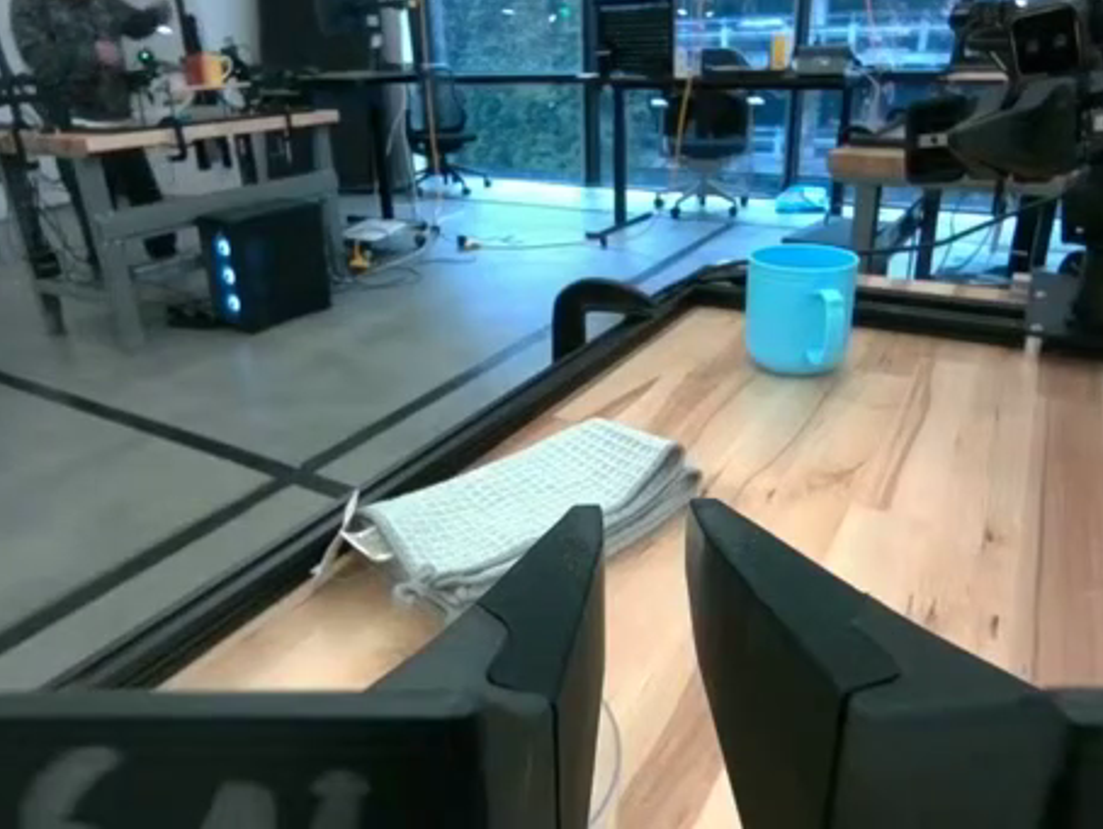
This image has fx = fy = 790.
In this image, is the large teal mug at [800, 283] narrower than 10 centimetres? Answer yes or no.

yes

What distance is there between the cloth at [460, 526] and the large teal mug at [800, 283]? Round it.

approximately 33 centimetres

Please compare the large teal mug at [800, 283] and the cloth at [460, 526] and say which is nearer to the camera.

the cloth

